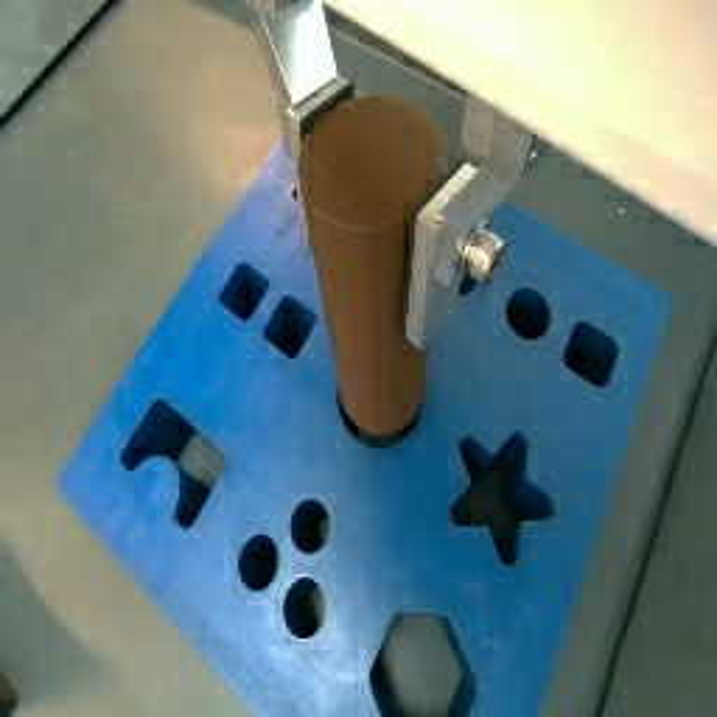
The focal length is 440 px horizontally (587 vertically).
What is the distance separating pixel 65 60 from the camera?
0.407 metres

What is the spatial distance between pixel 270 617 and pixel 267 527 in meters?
0.029

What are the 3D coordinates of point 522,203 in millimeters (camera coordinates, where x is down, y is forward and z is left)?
(-81, 303, -120)

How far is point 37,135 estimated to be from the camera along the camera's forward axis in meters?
0.379

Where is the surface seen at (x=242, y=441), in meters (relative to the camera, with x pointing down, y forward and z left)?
(0.031, 0.216, 0.054)

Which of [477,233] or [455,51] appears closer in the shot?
[455,51]

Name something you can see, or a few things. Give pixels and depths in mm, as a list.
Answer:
- star (499, 485): 238 mm
- blue block (253, 491): 208 mm

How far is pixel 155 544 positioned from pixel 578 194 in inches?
12.11

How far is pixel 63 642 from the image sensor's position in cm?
24.3

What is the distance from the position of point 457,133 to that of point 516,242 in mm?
121

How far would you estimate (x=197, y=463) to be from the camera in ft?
0.874

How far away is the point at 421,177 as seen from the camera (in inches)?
4.40

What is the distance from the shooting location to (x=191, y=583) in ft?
0.648

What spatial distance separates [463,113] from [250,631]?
30.1 centimetres

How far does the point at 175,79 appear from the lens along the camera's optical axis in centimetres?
38.5

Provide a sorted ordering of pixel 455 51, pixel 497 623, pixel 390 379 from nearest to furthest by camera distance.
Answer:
1. pixel 455 51
2. pixel 390 379
3. pixel 497 623

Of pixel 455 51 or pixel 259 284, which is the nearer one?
pixel 455 51

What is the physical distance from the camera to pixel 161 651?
0.238 meters
